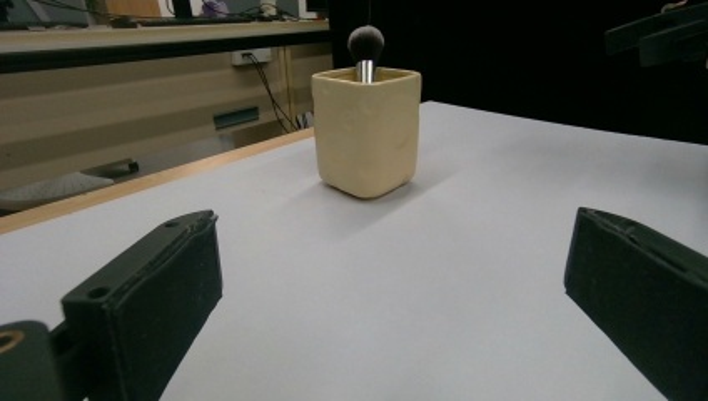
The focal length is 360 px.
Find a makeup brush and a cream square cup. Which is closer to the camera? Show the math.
Makeup brush: at (364, 45), depth ~ 35.5 cm
Cream square cup: at (368, 112), depth ~ 30.1 cm
Compare the depths: 30.1 < 35.5
Closer to the camera: cream square cup
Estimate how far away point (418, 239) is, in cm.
28.7
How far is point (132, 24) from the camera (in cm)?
125.5
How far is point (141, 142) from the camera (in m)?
1.32
